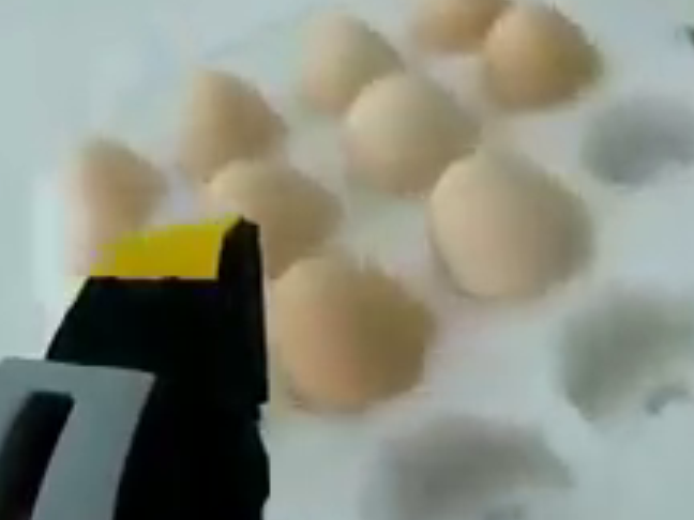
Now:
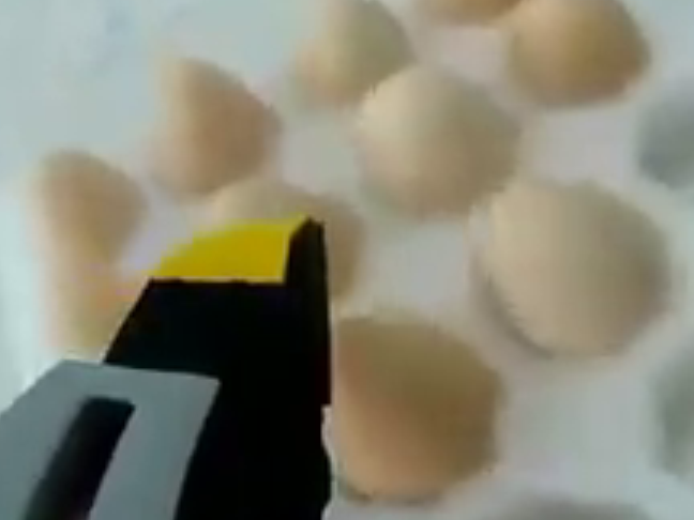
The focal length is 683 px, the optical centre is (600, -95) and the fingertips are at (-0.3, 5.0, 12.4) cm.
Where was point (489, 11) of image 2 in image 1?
[472, 39]
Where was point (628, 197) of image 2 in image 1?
[564, 179]
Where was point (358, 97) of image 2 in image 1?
[349, 103]
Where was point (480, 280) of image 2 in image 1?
[431, 243]
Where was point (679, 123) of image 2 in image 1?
[625, 128]
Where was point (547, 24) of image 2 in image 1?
[510, 42]
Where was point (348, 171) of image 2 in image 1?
[337, 161]
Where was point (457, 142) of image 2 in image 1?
[428, 137]
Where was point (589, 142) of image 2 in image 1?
[540, 140]
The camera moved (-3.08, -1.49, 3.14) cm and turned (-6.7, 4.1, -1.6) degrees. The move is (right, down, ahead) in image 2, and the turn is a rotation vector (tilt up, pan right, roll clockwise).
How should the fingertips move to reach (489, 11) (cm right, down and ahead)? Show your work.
In image 1: (472, 39)
Lens distortion: small
Corrected for the turn = (472, 39) rotated by (6.7, -4.1, 1.6) degrees = (420, -45)
Parallax in x = 420 − 489 = -69 px
Pixels from centre = 420 − 600 = -180 px
Depth = (focal length × move right − pixels from centre × move ahead) ÷ parallax = (683 × (-3.08) − (-180) × 3.14) ÷ (-69) = (-2103.64 − (-565.2)) ÷ (-69) = -1538.44 ÷ (-69) = 22.3 cm
Right of the camera = (x − centre x) × depth ÷ focal length = (489 − 600) × 22.3 ÷ 683 = -3.6 cm
Down from the camera = (y − centre y) × depth ÷ focal length = (11 − (-95)) × 22.3 ÷ 683 = 3.5 cm
Offset = (right, down, depth) − fingertips = (-3.6, 3.5, 22.3) − (-0.3, 5.0, 12.4) = (-3.3, -1.5, 9.9) cm
Is that point where the fingertips would close? no
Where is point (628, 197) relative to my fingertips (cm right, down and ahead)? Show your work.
In image 1: (564, 179)
Lens distortion: noticeable, but triangulation still works here
Corrected for the turn = (564, 179) rotated by (6.7, -4.1, 1.6) degrees = (511, 90)
Parallax in x = 511 − 628 = -117 px
Pixels from centre = 511 − 600 = -89 px
Depth = (focal length × move right − pixels from centre × move ahead) ÷ parallax = (683 × (-3.08) − (-89) × 3.14) ÷ (-117) = (-2103.64 − (-279.46)) ÷ (-117) = -1824.18 ÷ (-117) = 15.6 cm
Right of the camera ≈ 0.7 cm
Down from the camera ≈ 7.1 cm
Offset = (right, down, depth) − fingertips = (0.7, 7.1, 15.6) − (-0.3, 5.0, 12.4) = (1.0, 2.1, 3.2) cm
Is that point where the fingertips would close? no
